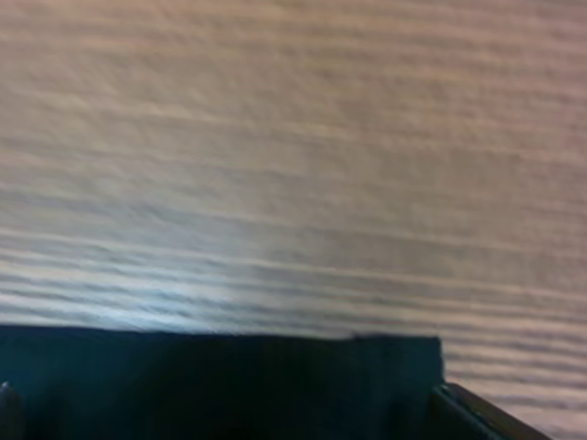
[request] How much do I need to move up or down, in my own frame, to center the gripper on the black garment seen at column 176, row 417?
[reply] down by 24 millimetres
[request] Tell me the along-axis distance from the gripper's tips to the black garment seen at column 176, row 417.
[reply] 21 millimetres
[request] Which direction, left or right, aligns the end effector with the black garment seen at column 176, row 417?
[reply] left
